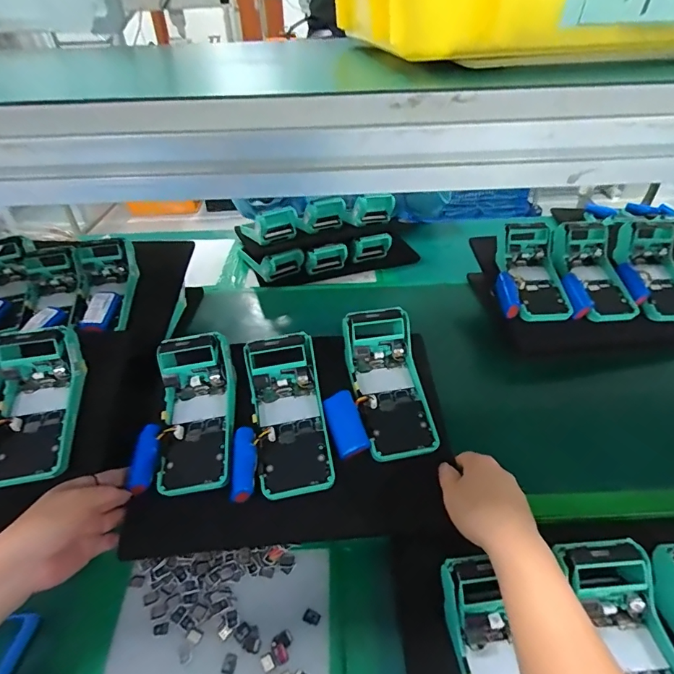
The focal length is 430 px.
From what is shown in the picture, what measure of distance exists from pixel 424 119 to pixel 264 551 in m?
0.420

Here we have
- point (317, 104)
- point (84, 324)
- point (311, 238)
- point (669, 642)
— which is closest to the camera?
point (317, 104)

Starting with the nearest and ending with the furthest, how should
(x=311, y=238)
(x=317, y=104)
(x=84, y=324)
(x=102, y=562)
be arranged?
1. (x=317, y=104)
2. (x=102, y=562)
3. (x=84, y=324)
4. (x=311, y=238)

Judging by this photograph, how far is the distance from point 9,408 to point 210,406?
228mm

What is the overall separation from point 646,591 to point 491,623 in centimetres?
13.9

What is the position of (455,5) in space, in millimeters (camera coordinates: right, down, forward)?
(73, -204, 262)

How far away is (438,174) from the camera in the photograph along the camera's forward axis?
0.273m

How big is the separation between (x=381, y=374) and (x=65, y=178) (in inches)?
14.28

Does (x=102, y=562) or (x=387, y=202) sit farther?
(x=387, y=202)

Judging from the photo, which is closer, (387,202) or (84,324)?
(84,324)

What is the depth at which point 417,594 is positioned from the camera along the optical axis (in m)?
0.400

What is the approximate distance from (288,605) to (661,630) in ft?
1.064

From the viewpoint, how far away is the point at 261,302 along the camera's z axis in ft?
2.614

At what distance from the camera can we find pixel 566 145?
261 mm

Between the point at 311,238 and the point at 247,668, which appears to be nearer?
the point at 247,668

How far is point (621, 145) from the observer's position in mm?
265

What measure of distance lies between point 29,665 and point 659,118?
0.651 metres

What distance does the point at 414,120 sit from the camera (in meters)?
0.254

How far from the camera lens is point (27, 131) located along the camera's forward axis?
0.250 m

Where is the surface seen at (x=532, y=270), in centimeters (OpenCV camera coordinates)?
(32.1, -10.9, 70.0)

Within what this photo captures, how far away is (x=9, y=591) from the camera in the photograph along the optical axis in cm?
32.8

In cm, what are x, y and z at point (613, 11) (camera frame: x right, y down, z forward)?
(17.4, -20.5, 26.8)

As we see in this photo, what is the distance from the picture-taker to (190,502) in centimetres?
42.3
